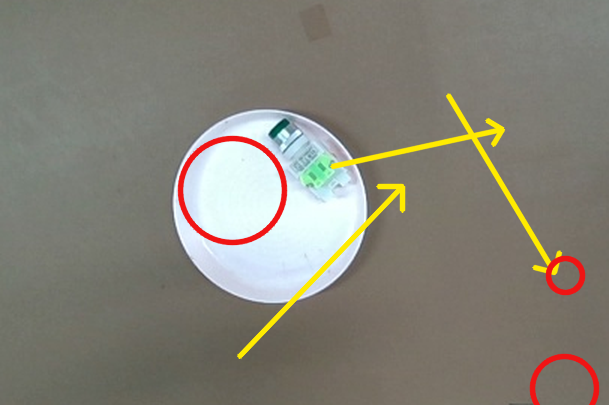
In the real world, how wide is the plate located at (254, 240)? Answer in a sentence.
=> Edge to edge, the plate located at (254, 240) spans 19cm.
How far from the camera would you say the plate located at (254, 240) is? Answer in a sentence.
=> Relative to the camera, the plate located at (254, 240) sits at a depth of 57cm.
